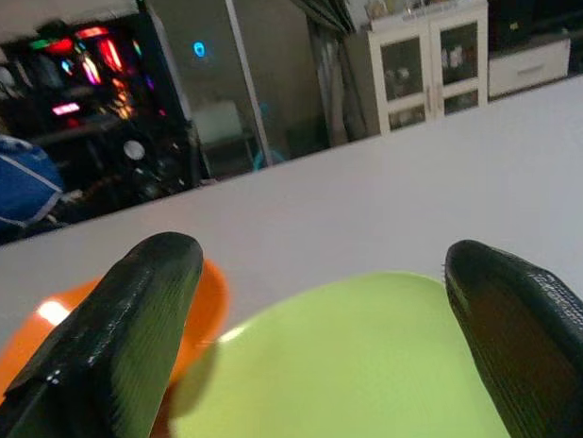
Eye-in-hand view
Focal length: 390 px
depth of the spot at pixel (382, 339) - 27.5 centimeters.
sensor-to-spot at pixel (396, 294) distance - 30.8 centimeters.
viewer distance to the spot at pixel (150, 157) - 97.4 centimeters.
